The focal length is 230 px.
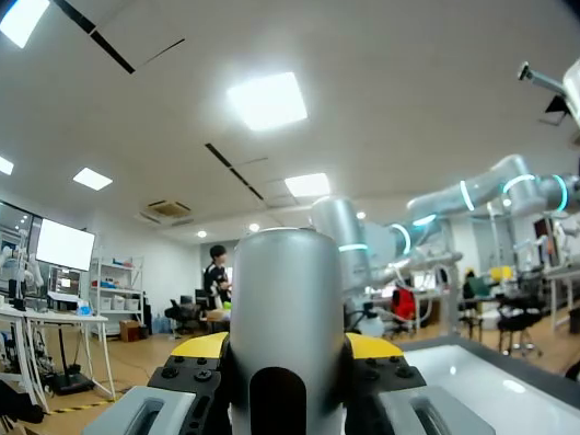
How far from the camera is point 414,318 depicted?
3749 mm

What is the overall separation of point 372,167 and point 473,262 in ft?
12.022

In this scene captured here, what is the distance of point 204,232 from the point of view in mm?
5224

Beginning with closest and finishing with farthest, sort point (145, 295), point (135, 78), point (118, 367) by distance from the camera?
1. point (135, 78)
2. point (118, 367)
3. point (145, 295)

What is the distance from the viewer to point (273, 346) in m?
0.073

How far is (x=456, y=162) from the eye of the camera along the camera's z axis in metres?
2.803

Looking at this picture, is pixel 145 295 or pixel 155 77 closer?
pixel 155 77

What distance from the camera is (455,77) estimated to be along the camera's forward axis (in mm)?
1470

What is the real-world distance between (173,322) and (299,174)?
4341 mm

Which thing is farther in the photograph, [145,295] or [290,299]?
[145,295]

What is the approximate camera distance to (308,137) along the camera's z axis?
2.546m

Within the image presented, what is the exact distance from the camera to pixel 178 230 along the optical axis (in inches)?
197.27

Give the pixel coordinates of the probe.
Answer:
[287, 282]

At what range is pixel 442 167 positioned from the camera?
9.671 ft

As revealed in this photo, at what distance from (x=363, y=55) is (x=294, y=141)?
132.2 centimetres

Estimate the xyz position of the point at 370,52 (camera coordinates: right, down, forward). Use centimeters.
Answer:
(64.0, -135.6, 144.6)

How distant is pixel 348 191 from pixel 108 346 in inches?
188.83

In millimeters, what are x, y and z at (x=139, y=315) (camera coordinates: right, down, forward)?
(-3174, 1974, 3799)
